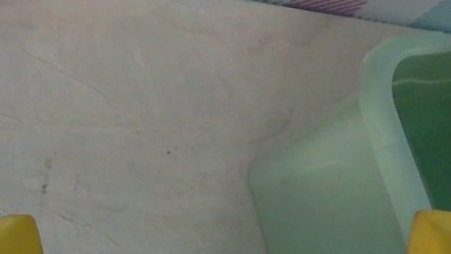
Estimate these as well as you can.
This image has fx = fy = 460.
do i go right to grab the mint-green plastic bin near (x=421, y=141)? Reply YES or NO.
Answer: YES.
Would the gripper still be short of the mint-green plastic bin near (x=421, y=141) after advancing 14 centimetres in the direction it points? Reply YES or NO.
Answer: YES.
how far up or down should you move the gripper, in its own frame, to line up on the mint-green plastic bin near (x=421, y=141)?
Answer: Down 20.7 centimetres.
